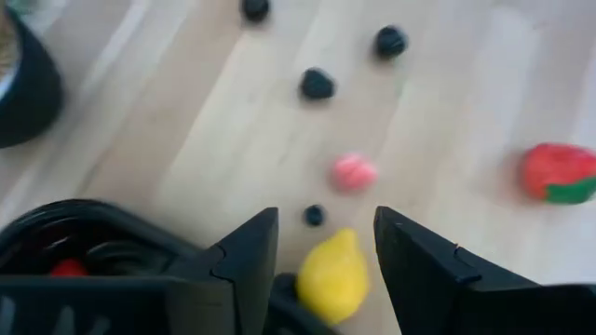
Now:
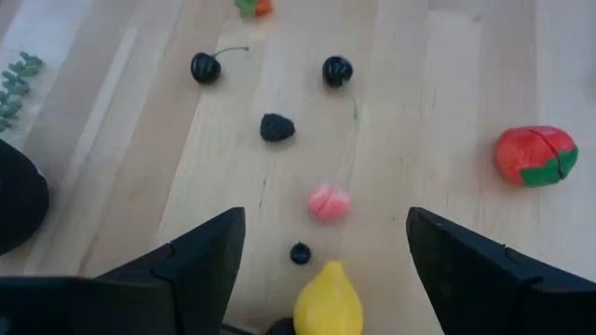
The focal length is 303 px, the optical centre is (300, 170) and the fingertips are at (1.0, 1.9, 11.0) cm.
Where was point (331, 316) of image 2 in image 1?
[338, 280]
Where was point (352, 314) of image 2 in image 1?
[357, 284]
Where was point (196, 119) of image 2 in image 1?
[234, 56]
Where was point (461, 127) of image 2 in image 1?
[496, 131]
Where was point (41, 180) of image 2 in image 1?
[57, 78]
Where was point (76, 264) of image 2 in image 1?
[83, 174]
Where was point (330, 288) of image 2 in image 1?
[340, 254]
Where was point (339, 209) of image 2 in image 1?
[363, 181]
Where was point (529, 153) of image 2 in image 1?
[558, 171]
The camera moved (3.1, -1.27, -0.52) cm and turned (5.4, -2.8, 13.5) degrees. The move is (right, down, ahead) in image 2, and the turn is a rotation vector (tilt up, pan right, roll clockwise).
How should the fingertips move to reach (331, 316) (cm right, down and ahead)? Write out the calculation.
Match in image 1: (338, 280)
Lens distortion: small
Without the rotation = (338, 280) rotated by (-5.4, 2.8, -13.5) degrees = (384, 300)
Parallax in x = 384 - 331 = 53 px
Pixels from centre = 384 - 300 = 84 px
Depth = (focal length * move right - pixels from centre * move ahead) / parallax = (303 * 3.1 - 84 * (-0.52)) / 53 = (939.3 - (-43.68)) / 53 = 982.98 / 53 = 18.5 cm
Right of the camera = (x - centre x) * depth / focal length = (331 - 300) * 18.5 / 303 = 1.9 cm
Down from the camera = (y - centre y) * depth / focal length = (316 - 170) * 18.5 / 303 = 8.9 cm
Offset = (right, down, depth) - fingertips = (1.9, 8.9, 18.5) - (1.0, 1.9, 11.0) = (0.9, 7.0, 7.5) cm
Between the fingers? no
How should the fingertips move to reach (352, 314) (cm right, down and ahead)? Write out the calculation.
Match in image 1: (357, 284)
Lens distortion: small
Without the rotation = (357, 284) rotated by (-5.4, 2.8, -13.5) degrees = (405, 300)
Parallax in x = 405 - 352 = 53 px
Pixels from centre = 405 - 300 = 105 px
Depth = (focal length * move right - pixels from centre * move ahead) / parallax = (303 * 3.1 - 105 * (-0.52)) / 53 = (939.3 - (-54.6)) / 53 = 993.9 / 53 = 18.8 cm
Right of the camera = (x - centre x) * depth / focal length = (352 - 300) * 18.8 / 303 = 3.2 cm
Down from the camera = (y - centre y) * depth / focal length = (314 - 170) * 18.8 / 303 = 8.9 cm
Offset = (right, down, depth) - fingertips = (3.2, 8.9, 18.8) - (1.0, 1.9, 11.0) = (2.2, 7.0, 7.8) cm
Between the fingers? no
